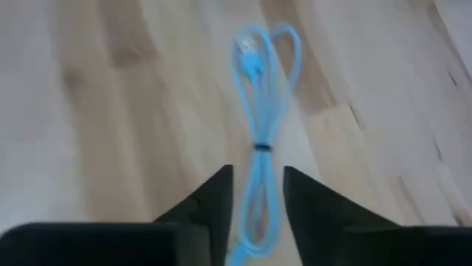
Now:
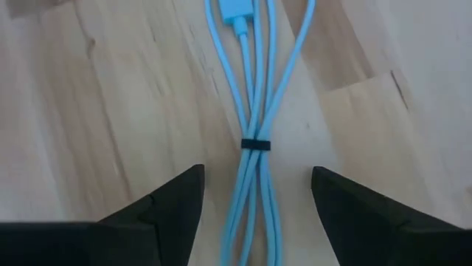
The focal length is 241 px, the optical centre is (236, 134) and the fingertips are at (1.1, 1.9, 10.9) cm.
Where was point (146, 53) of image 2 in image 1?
[194, 90]
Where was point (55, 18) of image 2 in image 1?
[140, 69]
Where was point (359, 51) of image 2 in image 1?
[328, 89]
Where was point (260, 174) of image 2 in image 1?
[265, 169]
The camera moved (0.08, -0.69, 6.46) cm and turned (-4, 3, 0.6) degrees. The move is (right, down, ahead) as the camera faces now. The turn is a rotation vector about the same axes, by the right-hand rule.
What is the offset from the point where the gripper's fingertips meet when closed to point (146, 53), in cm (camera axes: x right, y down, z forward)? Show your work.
In image 1: (194, 90)
Lens distortion: small
With the camera's turn undone = (194, 90) rotated by (4, -3, -0.6) degrees = (180, 72)
Shift in x = 180 - 146 = 34 px
Pixels from centre = 180 - 236 = -56 px
Depth = (focal length * move right - pixels from centre * move ahead) / shift = (241 * 0.08 - (-56) * 6.46) / 34 = (19.28 - (-361.76)) / 34 = 381.04 / 34 = 11.2 cm
Right of the camera = (x - centre x) * depth / focal length = (146 - 236) * 11.2 / 241 = -4.2 cm
Down from the camera = (y - centre y) * depth / focal length = (53 - 134) * 11.2 / 241 = -3.8 cm
Offset = (right, down, depth) - fingertips = (-4.2, -3.8, 11.2) - (1.1, 1.9, 10.9) = (-5.3, -5.7, 0.3) cm
Between the fingers? no
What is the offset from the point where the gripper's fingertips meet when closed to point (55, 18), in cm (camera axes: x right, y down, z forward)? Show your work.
In image 1: (140, 69)
Lens distortion: small
With the camera's turn undone = (140, 69) rotated by (4, -3, -0.6) degrees = (122, 50)
Shift in x = 122 - 55 = 67 px
Pixels from centre = 122 - 236 = -114 px
Depth = (focal length * move right - pixels from centre * move ahead) / shift = (241 * 0.08 - (-114) * 6.46) / 67 = (19.28 - (-736.44)) / 67 = 755.72 / 67 = 11.3 cm
Right of the camera = (x - centre x) * depth / focal length = (55 - 236) * 11.3 / 241 = -8.5 cm
Down from the camera = (y - centre y) * depth / focal length = (18 - 134) * 11.3 / 241 = -5.4 cm
Offset = (right, down, depth) - fingertips = (-8.5, -5.4, 11.3) - (1.1, 1.9, 10.9) = (-9.6, -7.3, 0.4) cm
Between the fingers? no
